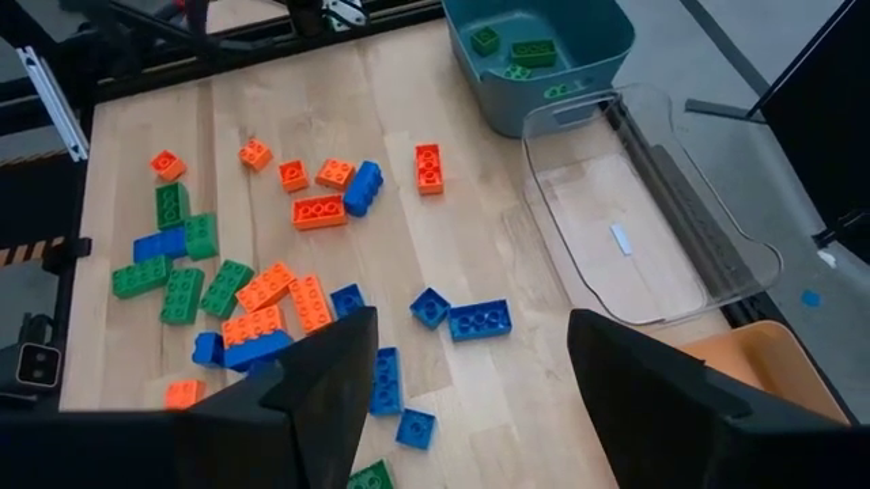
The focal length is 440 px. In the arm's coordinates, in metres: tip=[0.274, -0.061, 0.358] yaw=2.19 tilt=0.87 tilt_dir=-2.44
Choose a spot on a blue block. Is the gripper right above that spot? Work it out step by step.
Blue block: at (479, 319)
Where the gripper would land: (488, 448)
Gap right in the picture: about -0.004 m
Gap up in the picture: about 0.126 m
Picture right, in the arm's axes = (cos(yaw), sin(yaw)) = (cos(2.19), sin(2.19)) = (-0.580, 0.814)
Picture up, in the arm's axes = (-sin(yaw), cos(yaw)) = (-0.814, -0.580)
Move = gap right * picture right + gap up * picture up = -0.004 * (-0.580, 0.814) + 0.126 * (-0.814, -0.580) = (-0.100, -0.076) m
Goal = tip + move = (0.274, -0.061) + (-0.100, -0.076) = (0.174, -0.137) m
Distance to move = sqrt((-0.100)^2 + (-0.076)^2) = 0.126 m
Lined up (within 0.02 m)? 0.126 >= 0.02, so no
